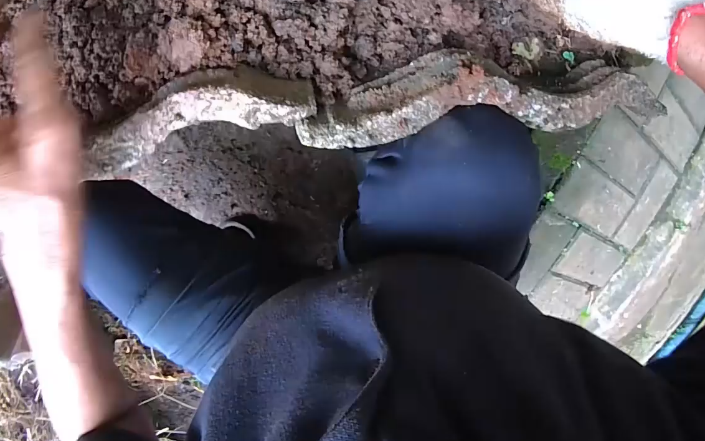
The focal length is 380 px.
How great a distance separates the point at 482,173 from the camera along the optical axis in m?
0.22

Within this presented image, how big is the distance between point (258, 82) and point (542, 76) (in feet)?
0.73

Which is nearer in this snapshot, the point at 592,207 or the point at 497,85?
the point at 497,85

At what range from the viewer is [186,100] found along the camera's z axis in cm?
19.1

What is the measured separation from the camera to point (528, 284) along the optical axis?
685 millimetres

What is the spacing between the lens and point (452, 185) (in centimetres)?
22.6

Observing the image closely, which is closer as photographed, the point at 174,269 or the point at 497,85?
the point at 497,85

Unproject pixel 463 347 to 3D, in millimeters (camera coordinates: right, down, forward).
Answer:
(56, 64, 181)

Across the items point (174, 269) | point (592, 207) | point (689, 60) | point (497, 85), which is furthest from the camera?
point (592, 207)

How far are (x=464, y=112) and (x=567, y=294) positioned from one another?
2.192 ft

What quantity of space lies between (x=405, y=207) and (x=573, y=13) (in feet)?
0.60

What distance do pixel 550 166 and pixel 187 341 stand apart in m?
0.59

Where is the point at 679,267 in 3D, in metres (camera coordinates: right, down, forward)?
(0.908, 0.120, 0.768)

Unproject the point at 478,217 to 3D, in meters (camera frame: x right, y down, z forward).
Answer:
(0.080, -0.003, 0.235)

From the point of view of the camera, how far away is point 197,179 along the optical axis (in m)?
0.56

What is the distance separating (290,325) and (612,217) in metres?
0.68

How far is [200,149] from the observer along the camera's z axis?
1.756ft

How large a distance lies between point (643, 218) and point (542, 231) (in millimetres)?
295

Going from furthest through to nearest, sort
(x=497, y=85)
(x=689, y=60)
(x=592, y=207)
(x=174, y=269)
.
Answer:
(x=592, y=207), (x=174, y=269), (x=497, y=85), (x=689, y=60)

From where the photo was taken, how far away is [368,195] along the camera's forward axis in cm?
29.0

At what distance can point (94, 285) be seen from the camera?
35.0cm

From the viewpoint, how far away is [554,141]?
0.57 metres

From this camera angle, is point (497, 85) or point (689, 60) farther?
point (497, 85)
